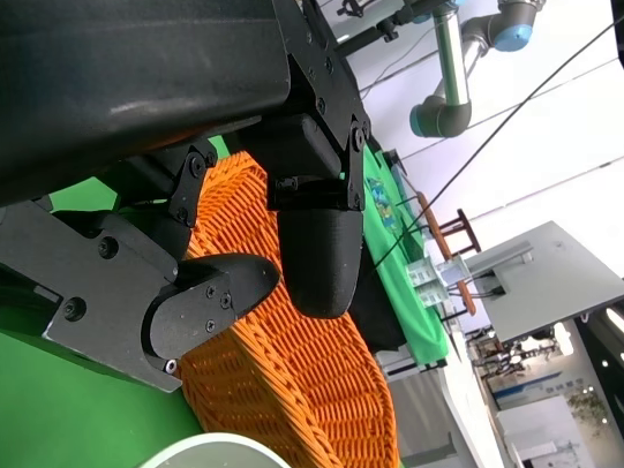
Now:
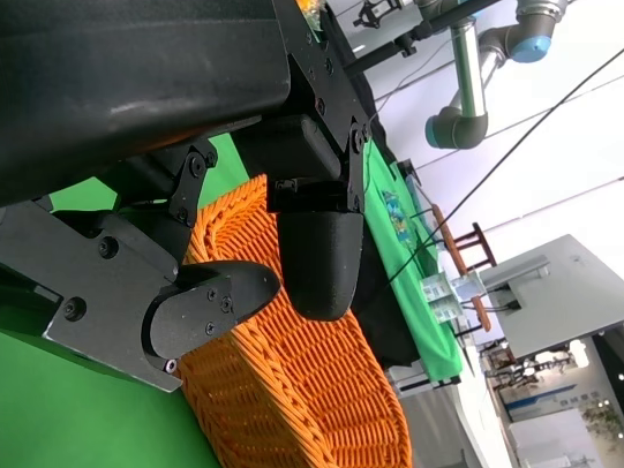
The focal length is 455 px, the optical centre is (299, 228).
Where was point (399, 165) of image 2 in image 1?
[385, 154]
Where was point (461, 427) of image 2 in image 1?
[448, 409]
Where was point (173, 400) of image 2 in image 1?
hidden
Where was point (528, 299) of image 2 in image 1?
[513, 284]
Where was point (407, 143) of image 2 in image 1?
[392, 132]
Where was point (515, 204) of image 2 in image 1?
[499, 193]
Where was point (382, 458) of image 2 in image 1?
[367, 430]
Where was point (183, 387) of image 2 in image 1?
hidden
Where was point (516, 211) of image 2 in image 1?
[500, 200]
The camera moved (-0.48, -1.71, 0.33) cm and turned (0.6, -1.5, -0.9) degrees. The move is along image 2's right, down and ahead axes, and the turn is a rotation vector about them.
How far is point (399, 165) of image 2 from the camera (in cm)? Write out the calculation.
In image 1: (385, 154)
Lens distortion: small
Without the rotation = (385, 154) rotated by (-0.6, 1.5, 0.9) degrees = (398, 160)
Shift in y = 160 - 165 = -5 px, too small to triangulate
Depth by eye ≈ 172.2 cm
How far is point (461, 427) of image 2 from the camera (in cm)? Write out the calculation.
In image 1: (448, 409)
Lens distortion: small
Without the rotation = (448, 409) rotated by (-0.6, 1.5, 0.9) degrees = (459, 419)
Shift in y = 419 - 427 = -8 px, too small to triangulate
Depth by eye ≈ 100.5 cm
